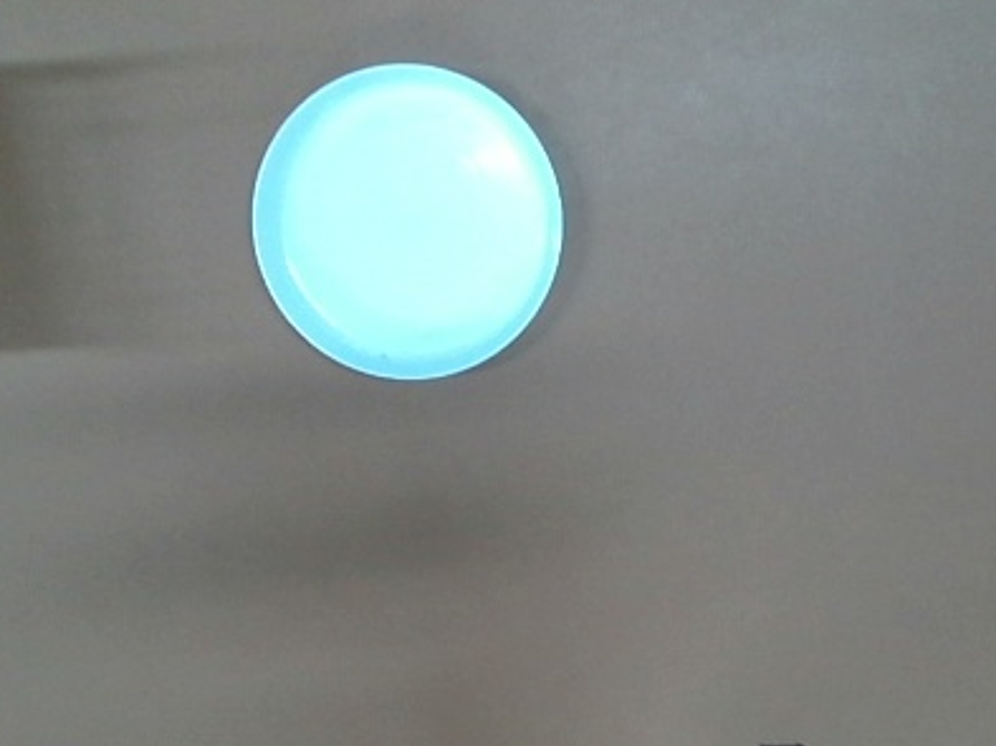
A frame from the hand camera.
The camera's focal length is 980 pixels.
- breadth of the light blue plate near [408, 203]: 185 millimetres
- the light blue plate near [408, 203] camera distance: 594 millimetres
